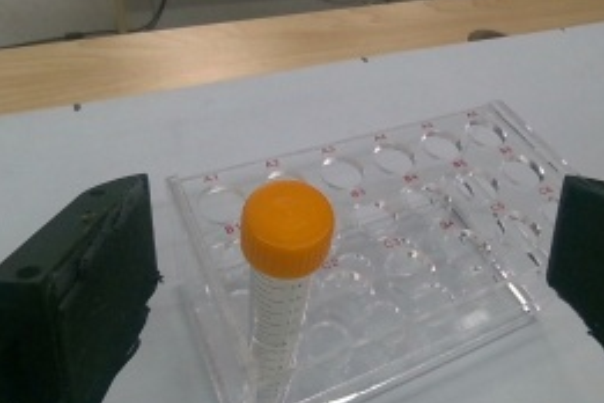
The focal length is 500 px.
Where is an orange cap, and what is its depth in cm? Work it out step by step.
Location: (288, 216)
Edges: (286, 181), (286, 276)
Size in pixels = 276 - 181 = 95 px
Physical size ≈ 2.2 cm
Distance from the camera = focal length × physical size / size in pixels = 500 × 2.2 / 95 = 11.6 cm
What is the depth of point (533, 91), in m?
0.372
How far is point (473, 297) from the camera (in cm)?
17.4
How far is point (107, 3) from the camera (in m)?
1.674
